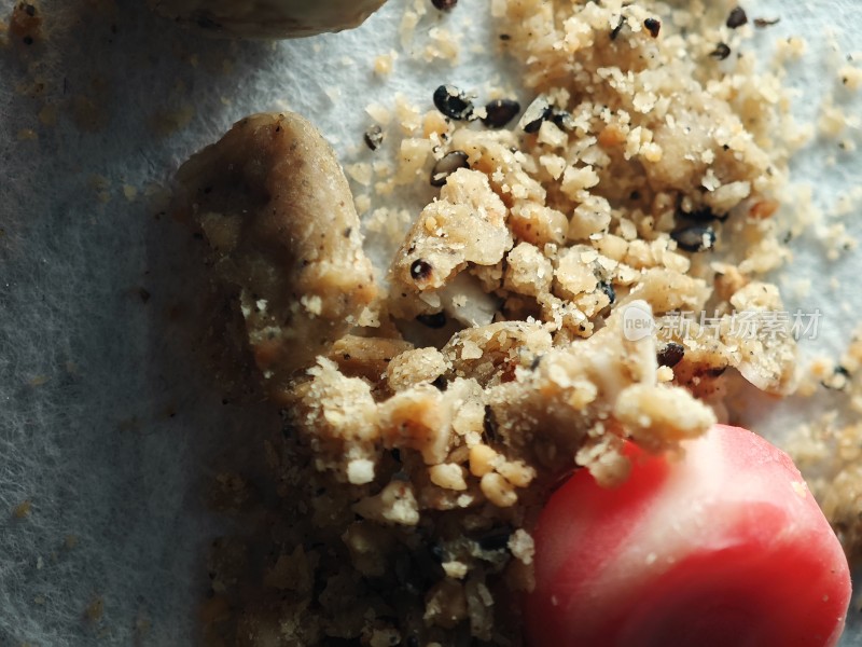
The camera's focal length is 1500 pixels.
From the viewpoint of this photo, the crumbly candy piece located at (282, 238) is 11 centimeters away.
